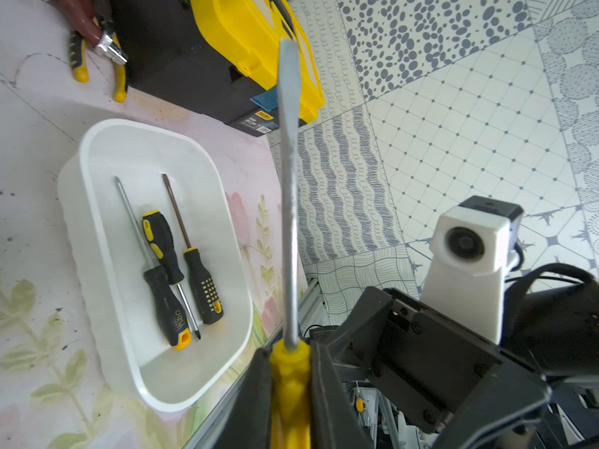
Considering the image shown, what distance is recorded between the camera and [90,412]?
206 mm

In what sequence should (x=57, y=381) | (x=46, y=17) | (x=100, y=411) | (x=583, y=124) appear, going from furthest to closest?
(x=583, y=124) → (x=46, y=17) → (x=100, y=411) → (x=57, y=381)

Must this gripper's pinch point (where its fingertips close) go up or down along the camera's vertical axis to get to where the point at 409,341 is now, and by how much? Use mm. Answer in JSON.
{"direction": "down", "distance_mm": 30}

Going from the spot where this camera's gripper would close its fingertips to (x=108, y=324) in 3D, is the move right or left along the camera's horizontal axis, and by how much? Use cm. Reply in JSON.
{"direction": "left", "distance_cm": 14.6}

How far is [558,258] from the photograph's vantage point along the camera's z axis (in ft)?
1.87

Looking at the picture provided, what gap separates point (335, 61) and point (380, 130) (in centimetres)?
21.3

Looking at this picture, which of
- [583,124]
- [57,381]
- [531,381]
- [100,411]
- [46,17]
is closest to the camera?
[531,381]

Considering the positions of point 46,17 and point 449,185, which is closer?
point 46,17

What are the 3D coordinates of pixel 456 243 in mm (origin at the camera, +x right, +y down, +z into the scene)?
(97, 10, 161)

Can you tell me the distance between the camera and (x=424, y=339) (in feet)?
0.59

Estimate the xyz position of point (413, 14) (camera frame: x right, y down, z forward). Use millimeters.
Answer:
(269, -466, 595)

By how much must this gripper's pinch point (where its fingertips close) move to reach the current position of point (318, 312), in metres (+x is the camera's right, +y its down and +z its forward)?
(0.054, 0.181, 0.614)

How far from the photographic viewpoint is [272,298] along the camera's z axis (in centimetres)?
51.3

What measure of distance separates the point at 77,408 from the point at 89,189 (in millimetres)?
166

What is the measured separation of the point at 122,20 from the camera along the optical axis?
294mm

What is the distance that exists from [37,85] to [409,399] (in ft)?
1.31

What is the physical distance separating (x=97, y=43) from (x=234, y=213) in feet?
0.91

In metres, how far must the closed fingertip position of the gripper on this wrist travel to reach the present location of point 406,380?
0.13

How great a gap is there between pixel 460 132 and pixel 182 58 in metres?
0.60

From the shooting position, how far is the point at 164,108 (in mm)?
359

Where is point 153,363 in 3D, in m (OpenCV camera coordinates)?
(-0.153, 0.136, 0.260)

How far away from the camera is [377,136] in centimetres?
66.1

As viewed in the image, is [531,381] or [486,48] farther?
[486,48]

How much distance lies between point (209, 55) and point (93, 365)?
12.25 inches

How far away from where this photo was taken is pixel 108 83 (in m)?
0.28

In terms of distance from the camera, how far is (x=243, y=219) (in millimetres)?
484
